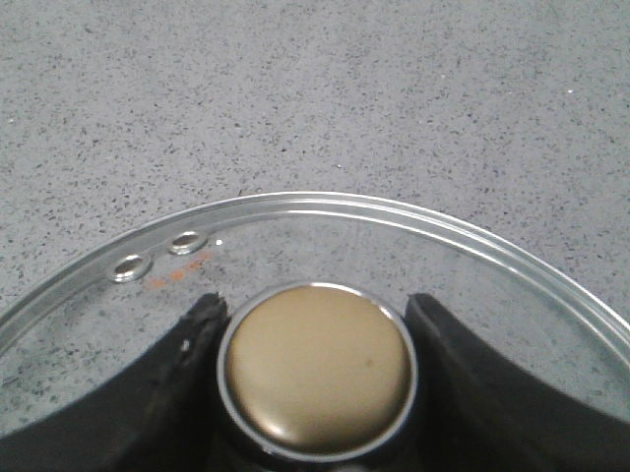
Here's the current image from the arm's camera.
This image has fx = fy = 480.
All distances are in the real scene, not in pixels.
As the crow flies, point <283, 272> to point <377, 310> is 0.117 m.
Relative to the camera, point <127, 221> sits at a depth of 0.231 m.
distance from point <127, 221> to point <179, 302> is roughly 0.055 m
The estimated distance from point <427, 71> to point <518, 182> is 0.097 m.
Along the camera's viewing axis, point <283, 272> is 0.214 m out.
